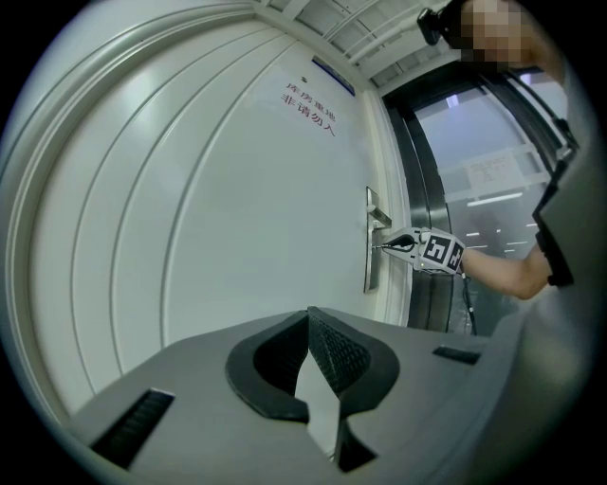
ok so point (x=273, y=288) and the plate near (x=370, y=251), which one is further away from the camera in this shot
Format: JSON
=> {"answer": "plate near (x=370, y=251)"}
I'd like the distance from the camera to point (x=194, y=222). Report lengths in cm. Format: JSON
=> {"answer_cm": 17}
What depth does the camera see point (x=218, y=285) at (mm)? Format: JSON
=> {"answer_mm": 179}
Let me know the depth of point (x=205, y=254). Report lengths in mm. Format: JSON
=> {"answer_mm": 173}
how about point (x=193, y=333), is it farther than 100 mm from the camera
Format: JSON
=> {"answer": true}
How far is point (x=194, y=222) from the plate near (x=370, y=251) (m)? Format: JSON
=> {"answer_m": 0.42}
